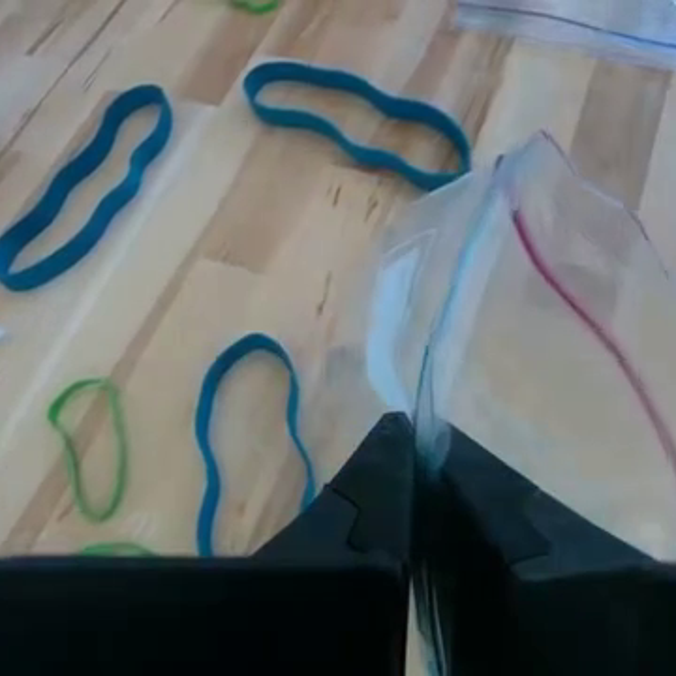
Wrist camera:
Mirror the photo across its vertical centre line. From the blue strip at (x=23, y=280), which way is the red strip at (x=611, y=346) now, left or right?
[1] right
[2] left
2

To move the view from the red strip at (x=611, y=346) over to the blue strip at (x=23, y=280), should the frame pan left or right?
[1] right
[2] left
2

